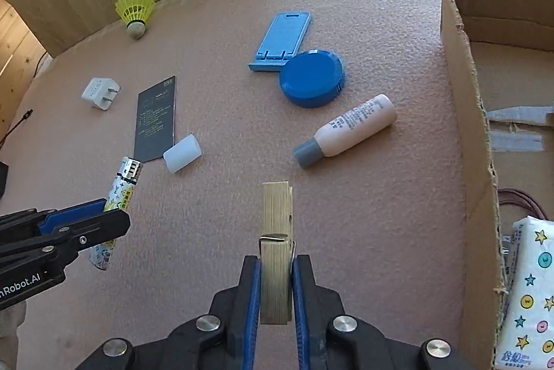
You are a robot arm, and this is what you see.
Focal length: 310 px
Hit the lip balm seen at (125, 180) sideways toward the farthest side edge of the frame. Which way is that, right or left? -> right
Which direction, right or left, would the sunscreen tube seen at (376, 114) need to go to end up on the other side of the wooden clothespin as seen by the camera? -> left
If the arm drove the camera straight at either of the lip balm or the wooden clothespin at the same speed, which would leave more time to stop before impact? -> the lip balm
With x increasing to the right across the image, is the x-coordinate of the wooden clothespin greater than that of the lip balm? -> yes
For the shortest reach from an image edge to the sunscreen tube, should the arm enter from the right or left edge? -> right
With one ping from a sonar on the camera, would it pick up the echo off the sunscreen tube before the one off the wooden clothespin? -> no
